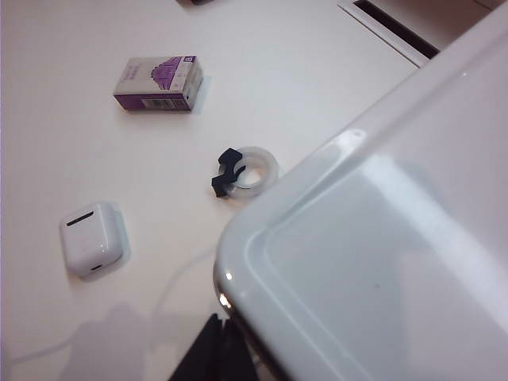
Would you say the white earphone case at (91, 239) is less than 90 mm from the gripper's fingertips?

No

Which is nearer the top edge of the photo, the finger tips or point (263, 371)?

The finger tips

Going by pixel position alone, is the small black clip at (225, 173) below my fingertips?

No

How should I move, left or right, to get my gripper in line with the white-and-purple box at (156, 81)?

left

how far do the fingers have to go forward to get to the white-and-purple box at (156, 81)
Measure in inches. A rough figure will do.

11

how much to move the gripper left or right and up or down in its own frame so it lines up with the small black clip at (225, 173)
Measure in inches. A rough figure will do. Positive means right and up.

[-1, -2]

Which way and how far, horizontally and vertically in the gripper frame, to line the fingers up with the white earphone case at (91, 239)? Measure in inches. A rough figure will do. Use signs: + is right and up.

[-5, -4]

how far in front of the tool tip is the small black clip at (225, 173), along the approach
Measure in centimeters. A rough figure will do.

19

